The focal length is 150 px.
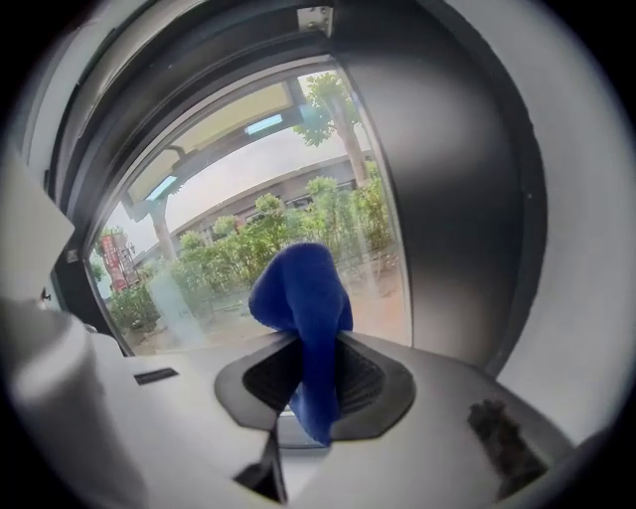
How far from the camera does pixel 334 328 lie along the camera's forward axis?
3.50 inches

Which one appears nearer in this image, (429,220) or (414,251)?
(429,220)

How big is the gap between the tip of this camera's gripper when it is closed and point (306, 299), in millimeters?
26

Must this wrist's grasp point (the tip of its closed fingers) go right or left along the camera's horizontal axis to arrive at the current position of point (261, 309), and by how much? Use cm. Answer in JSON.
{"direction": "left", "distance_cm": 3.8}

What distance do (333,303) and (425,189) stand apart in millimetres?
107

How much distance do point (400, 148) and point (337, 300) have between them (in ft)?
0.425

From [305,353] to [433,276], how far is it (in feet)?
0.398

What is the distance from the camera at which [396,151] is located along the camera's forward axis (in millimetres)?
105

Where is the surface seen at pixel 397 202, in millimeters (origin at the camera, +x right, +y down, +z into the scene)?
(74, -50, 128)

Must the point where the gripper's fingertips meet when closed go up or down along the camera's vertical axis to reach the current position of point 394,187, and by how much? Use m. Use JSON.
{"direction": "up", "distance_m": 0.116}

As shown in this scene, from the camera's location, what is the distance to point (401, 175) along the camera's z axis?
0.111 m

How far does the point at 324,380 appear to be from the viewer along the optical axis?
8.1 centimetres

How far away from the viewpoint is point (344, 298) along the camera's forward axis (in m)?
0.102

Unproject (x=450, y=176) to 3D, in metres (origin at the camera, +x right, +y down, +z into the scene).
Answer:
(0.082, -0.049, 0.070)

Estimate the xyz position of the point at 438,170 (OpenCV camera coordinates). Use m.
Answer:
(0.079, -0.056, 0.076)

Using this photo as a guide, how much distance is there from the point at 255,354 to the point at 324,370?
4.6cm

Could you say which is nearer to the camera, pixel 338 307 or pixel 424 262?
pixel 338 307

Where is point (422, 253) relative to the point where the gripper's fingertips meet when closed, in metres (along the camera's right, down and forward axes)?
(0.099, -0.055, 0.012)

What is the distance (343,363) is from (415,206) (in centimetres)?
12.9

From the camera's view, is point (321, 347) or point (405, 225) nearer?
point (321, 347)

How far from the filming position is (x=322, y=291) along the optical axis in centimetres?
9.7

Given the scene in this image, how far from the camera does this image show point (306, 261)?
103mm

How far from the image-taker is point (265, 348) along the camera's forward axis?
0.223 feet

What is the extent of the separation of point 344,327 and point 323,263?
49 millimetres

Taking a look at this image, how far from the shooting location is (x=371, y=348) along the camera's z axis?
0.068 metres
